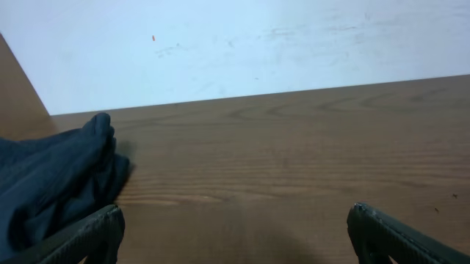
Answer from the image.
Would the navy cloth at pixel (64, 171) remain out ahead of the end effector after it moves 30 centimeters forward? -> no
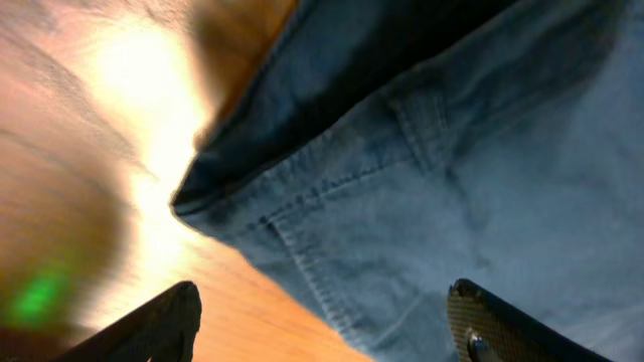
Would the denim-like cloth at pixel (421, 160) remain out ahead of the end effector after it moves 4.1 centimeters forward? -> yes
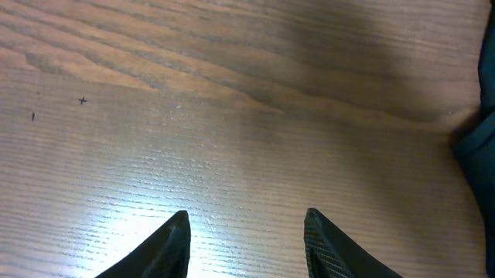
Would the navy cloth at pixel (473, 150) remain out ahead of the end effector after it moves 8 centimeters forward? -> yes
